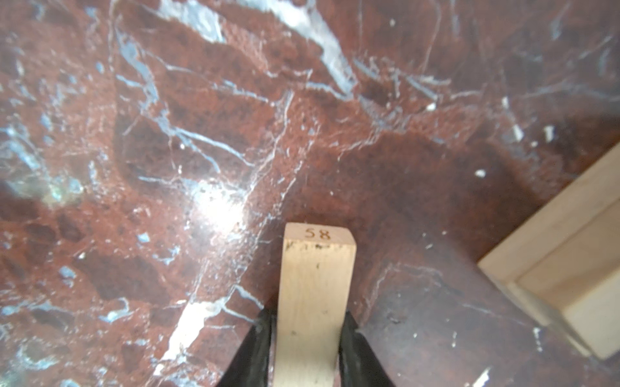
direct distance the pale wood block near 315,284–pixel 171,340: 7.6 cm
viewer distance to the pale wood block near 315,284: 7.6 cm
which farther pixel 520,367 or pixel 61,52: Pixel 520,367
